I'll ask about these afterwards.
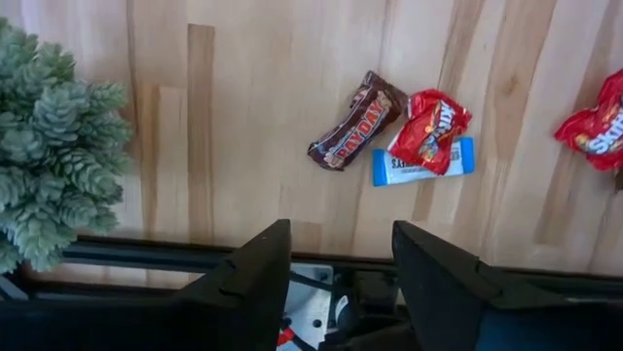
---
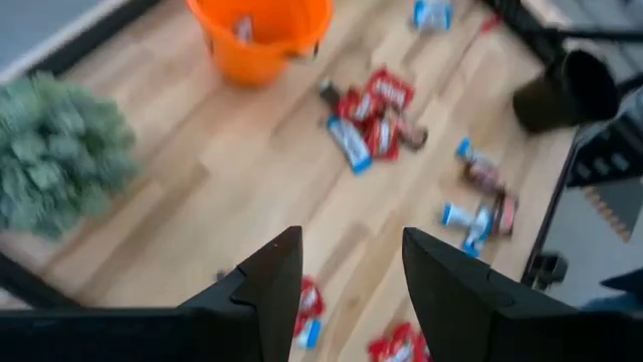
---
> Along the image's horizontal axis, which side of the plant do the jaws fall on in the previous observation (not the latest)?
Right
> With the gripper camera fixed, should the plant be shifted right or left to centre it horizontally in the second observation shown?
Right
